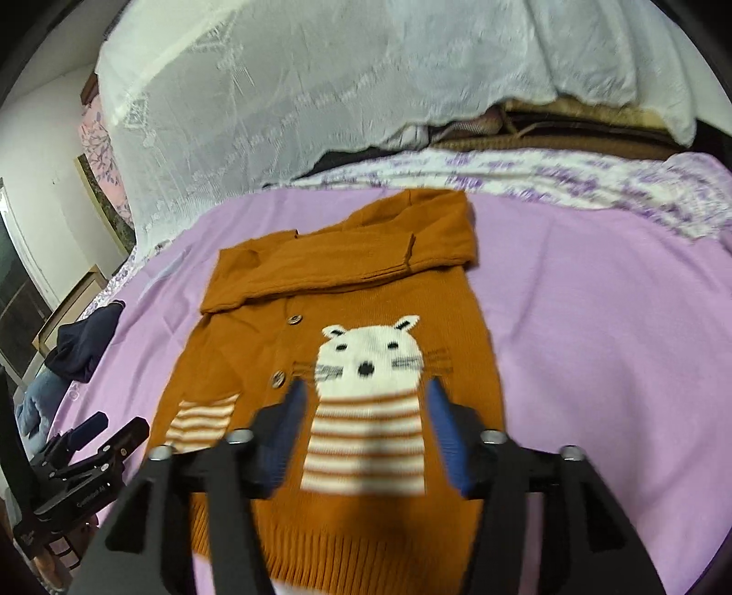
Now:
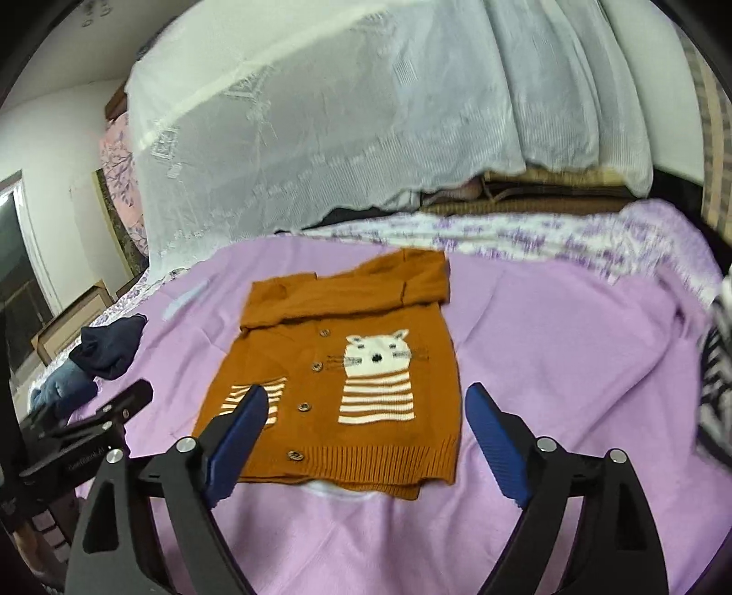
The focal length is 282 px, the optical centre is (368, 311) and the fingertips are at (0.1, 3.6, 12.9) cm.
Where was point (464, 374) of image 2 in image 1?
[512, 401]
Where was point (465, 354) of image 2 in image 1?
[512, 360]
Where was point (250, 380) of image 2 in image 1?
[199, 394]
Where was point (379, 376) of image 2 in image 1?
[370, 403]
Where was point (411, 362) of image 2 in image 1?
[422, 377]
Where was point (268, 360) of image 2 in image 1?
[223, 362]
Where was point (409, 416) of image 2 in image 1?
[417, 485]
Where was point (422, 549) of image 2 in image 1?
out of view
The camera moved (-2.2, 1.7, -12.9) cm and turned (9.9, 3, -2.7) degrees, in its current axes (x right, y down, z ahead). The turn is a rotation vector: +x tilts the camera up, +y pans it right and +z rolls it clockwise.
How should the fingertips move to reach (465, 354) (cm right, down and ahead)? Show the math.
Match in image 1: (512, 360)
Lens distortion: large, but it mostly cancels out here
With the camera's turn undone = (512, 360) rotated by (-9.9, -3, 2.7) degrees = (497, 417)
Disparity in y = 417 - 354 = 63 px
Pixels from centre = 417 - 311 = 106 px
Depth = (focal length * move down - pixels from centre * move ahead) / disparity = (282 * 1.7 - 106 * (-12.9)) / 63 = (479.4 - (-1367.4)) / 63 = 1846.8 / 63 = 29.3 cm
Right of the camera ~ 10.6 cm
Down from the camera ~ 4.8 cm
Offset = (right, down, depth) - fingertips = (10.6, 4.8, 29.3) - (0.1, 3.6, 12.9) = (10.5, 1.2, 16.4) cm
Would the fingertips close on that exact spot? no
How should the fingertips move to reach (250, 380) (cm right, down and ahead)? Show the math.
Match in image 1: (199, 394)
Lens distortion: too large to triangulate
Depth by eye ~ 32.0 cm
Right of the camera ~ -14.5 cm
Down from the camera ~ 8.6 cm
Offset = (right, down, depth) - fingertips = (-14.5, 8.6, 32.0) - (0.1, 3.6, 12.9) = (-14.6, 5.0, 19.1) cm
Would the fingertips close on that exact spot? no
